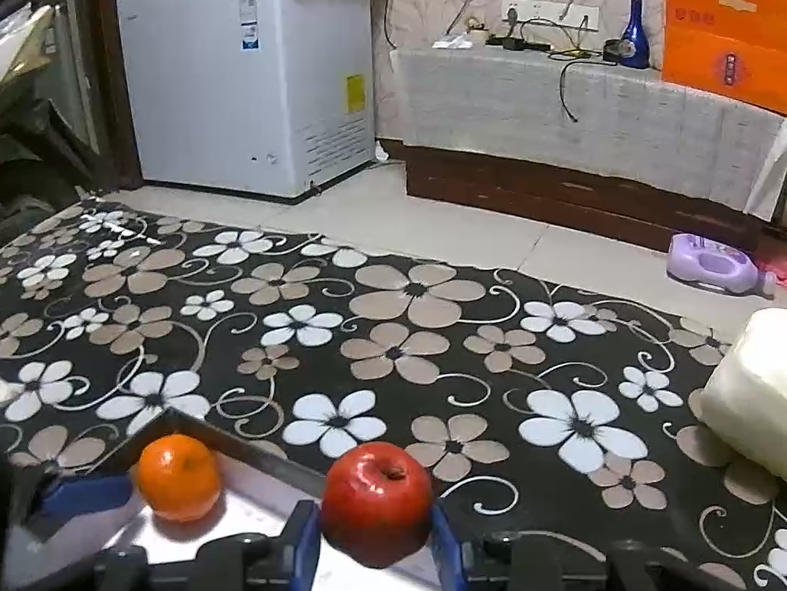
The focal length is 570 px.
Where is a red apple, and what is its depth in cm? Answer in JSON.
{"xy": [377, 499], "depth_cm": 13.2}
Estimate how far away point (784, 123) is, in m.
1.09
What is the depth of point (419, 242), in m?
1.59
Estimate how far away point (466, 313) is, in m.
0.42
